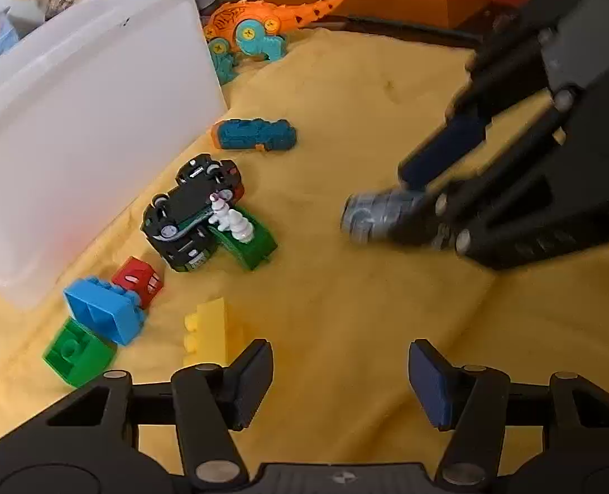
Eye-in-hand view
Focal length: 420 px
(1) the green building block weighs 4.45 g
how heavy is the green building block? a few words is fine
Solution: 4.45 g
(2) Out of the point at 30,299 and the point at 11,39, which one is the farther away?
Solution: The point at 11,39.
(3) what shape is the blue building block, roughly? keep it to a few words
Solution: rectangular, with round studs
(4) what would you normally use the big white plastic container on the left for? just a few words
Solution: storing things
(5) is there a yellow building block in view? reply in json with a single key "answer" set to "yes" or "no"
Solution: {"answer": "yes"}
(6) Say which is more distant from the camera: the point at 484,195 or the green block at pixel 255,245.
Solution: The green block at pixel 255,245.
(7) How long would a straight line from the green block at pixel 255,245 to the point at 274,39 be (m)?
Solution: Roughly 0.228 metres.
